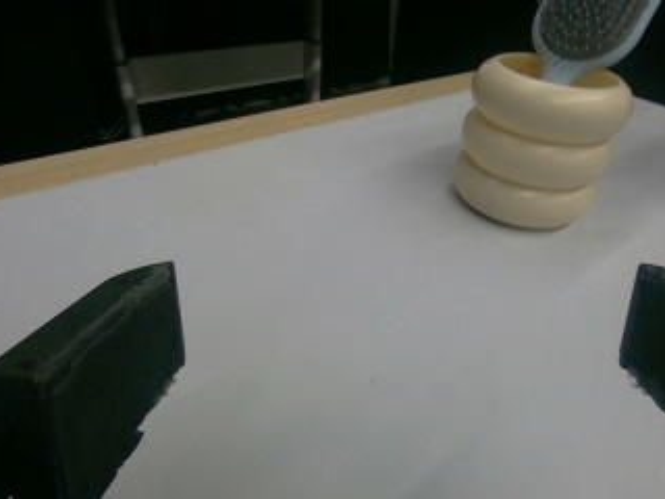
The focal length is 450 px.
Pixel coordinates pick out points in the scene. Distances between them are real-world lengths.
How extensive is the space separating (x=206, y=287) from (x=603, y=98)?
0.835 ft

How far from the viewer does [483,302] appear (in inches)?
10.00

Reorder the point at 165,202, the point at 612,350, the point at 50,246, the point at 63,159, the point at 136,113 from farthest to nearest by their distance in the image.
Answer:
the point at 136,113 → the point at 63,159 → the point at 165,202 → the point at 50,246 → the point at 612,350

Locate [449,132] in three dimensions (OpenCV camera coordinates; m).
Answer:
(0.118, -0.117, 0.443)

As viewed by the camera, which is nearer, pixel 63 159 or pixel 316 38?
pixel 63 159

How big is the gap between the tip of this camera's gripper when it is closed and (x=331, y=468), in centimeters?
10.3

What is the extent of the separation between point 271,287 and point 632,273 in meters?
0.232

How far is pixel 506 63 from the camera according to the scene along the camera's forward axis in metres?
0.316

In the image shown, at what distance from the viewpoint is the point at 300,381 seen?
0.681 ft

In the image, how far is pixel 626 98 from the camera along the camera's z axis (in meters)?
0.265

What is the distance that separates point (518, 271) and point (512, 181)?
0.201 feet

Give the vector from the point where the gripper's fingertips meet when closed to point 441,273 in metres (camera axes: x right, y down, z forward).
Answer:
(0.050, 0.007, 0.161)

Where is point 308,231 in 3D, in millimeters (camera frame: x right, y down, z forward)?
(-15, -12, 299)

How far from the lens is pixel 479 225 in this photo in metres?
0.316

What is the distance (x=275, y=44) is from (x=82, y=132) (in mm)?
802

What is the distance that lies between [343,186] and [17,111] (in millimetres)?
1316

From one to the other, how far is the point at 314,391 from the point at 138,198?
0.196 metres

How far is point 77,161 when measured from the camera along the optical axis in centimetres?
39.9

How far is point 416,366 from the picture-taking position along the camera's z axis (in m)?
0.216

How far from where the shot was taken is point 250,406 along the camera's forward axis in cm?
19.6

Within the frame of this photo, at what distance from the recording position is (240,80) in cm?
174.7

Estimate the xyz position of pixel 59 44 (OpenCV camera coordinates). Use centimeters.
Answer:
(-68.3, -51.4, 117.1)

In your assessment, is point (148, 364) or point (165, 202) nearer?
point (148, 364)

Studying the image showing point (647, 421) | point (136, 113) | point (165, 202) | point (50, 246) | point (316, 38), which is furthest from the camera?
point (316, 38)

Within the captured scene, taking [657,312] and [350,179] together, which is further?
[350,179]

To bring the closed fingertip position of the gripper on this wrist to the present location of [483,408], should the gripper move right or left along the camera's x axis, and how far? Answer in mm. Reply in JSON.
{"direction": "right", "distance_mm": 51}

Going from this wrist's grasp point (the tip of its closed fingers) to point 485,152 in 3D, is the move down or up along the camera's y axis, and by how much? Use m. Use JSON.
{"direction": "up", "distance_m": 0.072}
